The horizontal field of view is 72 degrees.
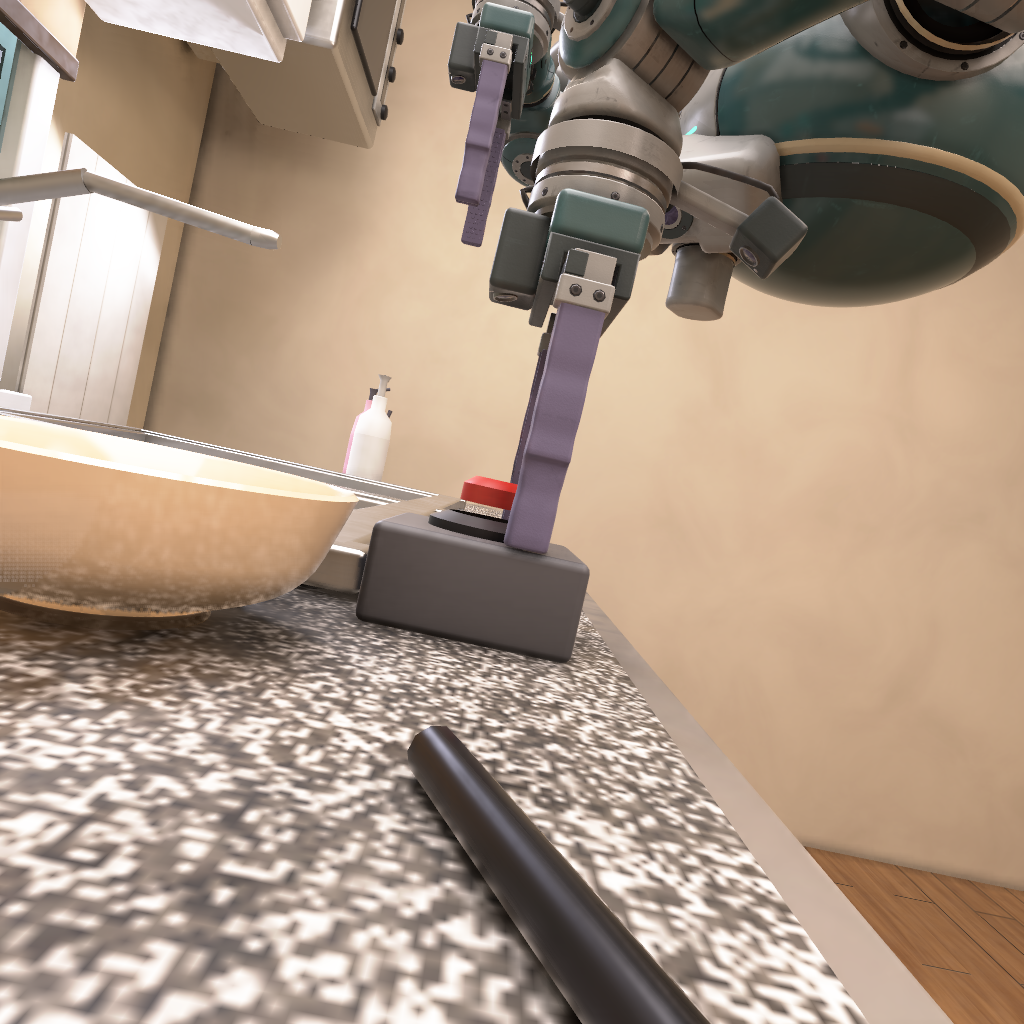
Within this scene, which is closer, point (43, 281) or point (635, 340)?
point (43, 281)

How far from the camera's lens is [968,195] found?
0.472 metres

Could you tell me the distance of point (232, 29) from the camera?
133.3 cm

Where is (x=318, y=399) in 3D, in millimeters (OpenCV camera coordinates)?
(-626, -364, 2280)

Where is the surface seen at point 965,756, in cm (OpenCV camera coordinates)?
(152.9, 82.4, 237.5)

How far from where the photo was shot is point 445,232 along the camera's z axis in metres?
2.269

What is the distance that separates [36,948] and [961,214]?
1.962ft

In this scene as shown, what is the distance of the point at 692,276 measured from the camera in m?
0.561

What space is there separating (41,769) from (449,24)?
104.67 inches

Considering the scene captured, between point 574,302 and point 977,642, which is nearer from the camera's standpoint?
point 574,302

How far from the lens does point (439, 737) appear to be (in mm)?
147

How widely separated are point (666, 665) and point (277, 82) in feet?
6.489

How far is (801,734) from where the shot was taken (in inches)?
92.89

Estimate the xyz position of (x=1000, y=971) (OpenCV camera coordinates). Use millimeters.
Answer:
(1286, 1210, 1855)

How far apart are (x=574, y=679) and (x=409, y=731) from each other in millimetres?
102

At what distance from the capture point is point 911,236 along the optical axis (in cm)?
49.9

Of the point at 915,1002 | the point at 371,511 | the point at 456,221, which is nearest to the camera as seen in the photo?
the point at 915,1002

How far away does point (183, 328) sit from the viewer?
7.421ft

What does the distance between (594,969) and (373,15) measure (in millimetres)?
1972

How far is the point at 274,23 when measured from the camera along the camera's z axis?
1.343 m

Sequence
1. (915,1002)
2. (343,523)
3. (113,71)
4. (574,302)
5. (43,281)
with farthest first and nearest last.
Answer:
(113,71)
(43,281)
(574,302)
(343,523)
(915,1002)

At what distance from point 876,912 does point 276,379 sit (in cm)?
241.4

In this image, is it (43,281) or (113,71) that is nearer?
(43,281)
